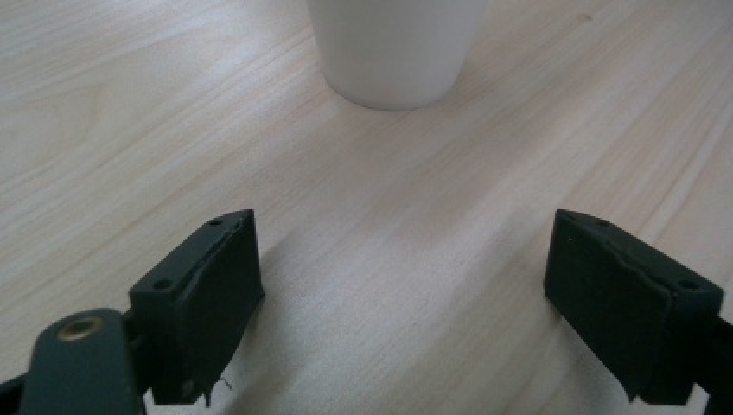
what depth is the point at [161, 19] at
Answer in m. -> about 0.159m
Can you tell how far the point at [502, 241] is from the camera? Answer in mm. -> about 111mm
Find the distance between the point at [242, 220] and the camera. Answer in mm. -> about 84mm
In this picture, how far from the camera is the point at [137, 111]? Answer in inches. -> about 5.3in
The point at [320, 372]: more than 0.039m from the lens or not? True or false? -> true
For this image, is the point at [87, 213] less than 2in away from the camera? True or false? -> false
